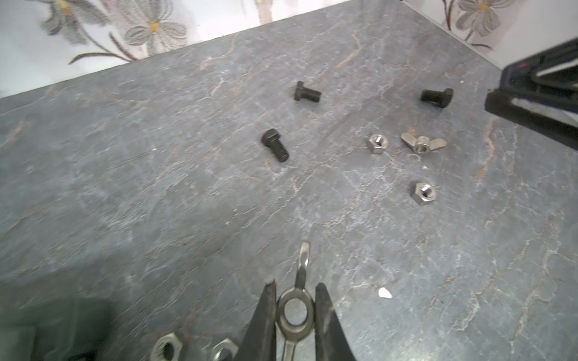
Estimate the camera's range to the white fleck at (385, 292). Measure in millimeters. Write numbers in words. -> two hundred five millimetres
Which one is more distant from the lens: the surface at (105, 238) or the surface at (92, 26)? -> the surface at (92, 26)
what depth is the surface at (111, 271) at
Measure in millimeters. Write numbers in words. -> two hundred five millimetres
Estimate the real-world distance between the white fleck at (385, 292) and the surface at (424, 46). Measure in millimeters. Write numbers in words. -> four hundred thirty-four millimetres
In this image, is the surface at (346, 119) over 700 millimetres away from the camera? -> no
